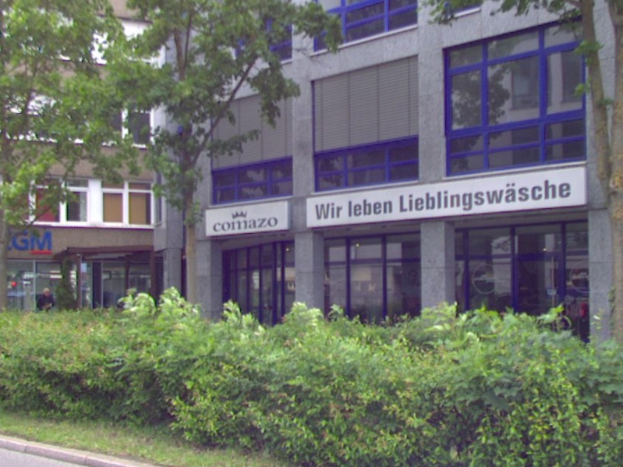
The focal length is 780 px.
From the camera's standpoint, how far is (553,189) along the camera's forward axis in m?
15.3

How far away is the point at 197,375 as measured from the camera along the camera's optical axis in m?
7.43

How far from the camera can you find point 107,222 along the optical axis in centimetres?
3236

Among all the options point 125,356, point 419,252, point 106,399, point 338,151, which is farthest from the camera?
point 419,252

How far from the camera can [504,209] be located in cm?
1588

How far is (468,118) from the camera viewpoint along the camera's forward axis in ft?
61.6

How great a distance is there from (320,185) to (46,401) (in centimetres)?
1114

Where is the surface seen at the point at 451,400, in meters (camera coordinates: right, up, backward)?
(1.12, -1.29, -6.15)

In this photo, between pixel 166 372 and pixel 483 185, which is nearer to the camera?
pixel 166 372

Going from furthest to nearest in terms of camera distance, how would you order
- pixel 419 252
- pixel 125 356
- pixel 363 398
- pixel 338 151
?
pixel 419 252 > pixel 338 151 > pixel 125 356 > pixel 363 398

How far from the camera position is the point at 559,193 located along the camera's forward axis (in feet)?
49.8

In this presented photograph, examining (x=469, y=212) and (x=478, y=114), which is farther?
(x=478, y=114)

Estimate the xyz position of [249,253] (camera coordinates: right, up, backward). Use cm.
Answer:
(-210, -66, -2606)

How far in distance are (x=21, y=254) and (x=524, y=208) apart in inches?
856

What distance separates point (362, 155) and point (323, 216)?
1.68 m

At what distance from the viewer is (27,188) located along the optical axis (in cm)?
1994

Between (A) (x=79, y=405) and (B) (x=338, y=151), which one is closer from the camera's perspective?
(A) (x=79, y=405)

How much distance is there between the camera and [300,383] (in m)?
6.22

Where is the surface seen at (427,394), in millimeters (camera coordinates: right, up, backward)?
(847, -1150, -5640)

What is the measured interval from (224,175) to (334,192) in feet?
12.8

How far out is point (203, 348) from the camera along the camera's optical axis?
24.9ft

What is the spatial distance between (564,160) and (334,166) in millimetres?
5812

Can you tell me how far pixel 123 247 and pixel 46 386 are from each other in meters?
23.8
